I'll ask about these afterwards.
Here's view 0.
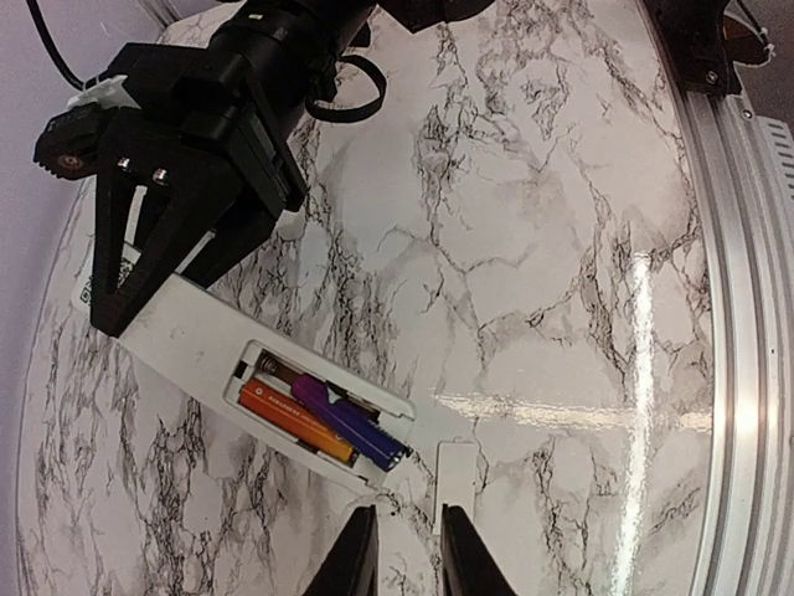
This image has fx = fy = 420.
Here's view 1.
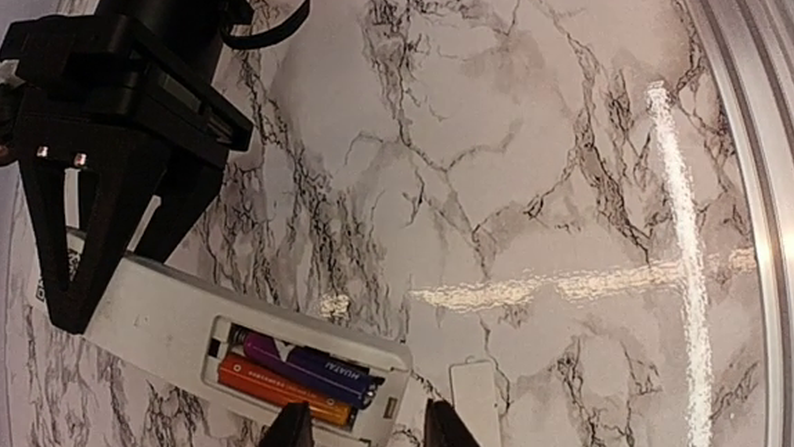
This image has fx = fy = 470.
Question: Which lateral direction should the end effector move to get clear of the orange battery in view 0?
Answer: Right.

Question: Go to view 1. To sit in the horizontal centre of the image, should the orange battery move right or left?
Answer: Right.

